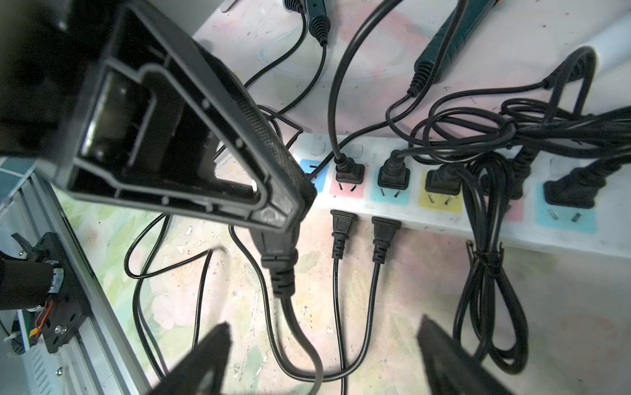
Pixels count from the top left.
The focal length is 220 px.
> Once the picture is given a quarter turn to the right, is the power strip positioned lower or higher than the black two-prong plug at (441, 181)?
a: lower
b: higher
a
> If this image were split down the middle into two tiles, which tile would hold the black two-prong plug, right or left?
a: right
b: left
a
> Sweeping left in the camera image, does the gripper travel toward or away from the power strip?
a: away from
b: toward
a
